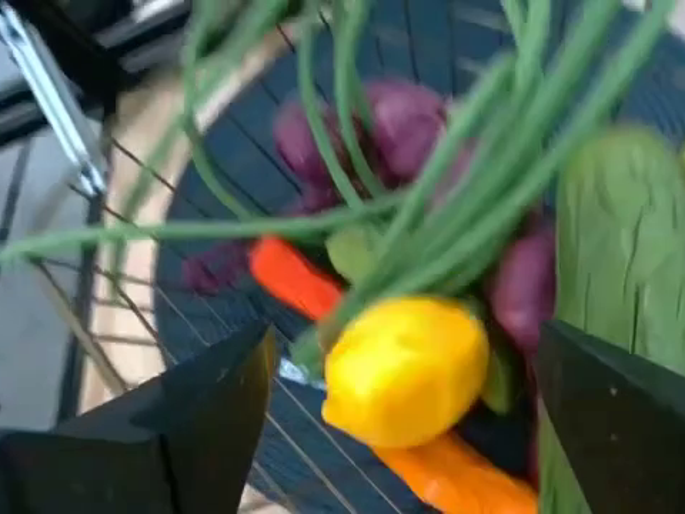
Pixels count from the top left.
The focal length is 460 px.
Is the end effector positioned to the left of the cucumber at (620,257)? -> yes
Seen from the wrist camera, is moving the orange pepper at (300,279) toward the lemon at (406,370) a move to the right or to the left? -> right
Along the camera's depth axis, is the orange pepper at (300,279) farther or closer than the lemon at (406,370)? -> farther
If the robot picked up the lemon at (406,370) and carried it over to the cucumber at (620,257), would it move up or down in the image? -> up
